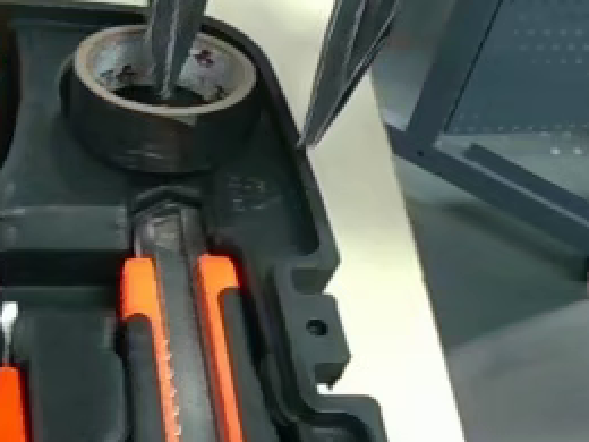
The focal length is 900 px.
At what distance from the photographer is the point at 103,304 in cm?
21.9

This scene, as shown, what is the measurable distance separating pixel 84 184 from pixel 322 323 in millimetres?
72

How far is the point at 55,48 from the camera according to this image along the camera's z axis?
26.5cm

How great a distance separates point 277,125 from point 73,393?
104mm

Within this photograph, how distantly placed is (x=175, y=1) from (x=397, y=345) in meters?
0.110

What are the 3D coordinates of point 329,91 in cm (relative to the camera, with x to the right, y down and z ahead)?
(0.9, -3.5, 24.8)

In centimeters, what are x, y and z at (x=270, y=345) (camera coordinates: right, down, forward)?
(-0.6, 2.9, 20.9)

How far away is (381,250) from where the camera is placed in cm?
26.3

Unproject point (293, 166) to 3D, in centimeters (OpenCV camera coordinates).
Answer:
(0.0, -1.5, 24.7)

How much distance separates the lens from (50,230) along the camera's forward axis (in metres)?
0.220

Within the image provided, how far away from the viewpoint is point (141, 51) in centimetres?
26.6

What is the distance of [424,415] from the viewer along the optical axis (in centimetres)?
22.7

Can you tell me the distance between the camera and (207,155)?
0.800 feet

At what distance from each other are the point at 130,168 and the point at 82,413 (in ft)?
0.249

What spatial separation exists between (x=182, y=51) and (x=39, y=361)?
102 millimetres

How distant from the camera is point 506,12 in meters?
1.142

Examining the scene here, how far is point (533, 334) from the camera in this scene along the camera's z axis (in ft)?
1.508

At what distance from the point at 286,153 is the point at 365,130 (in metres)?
0.056
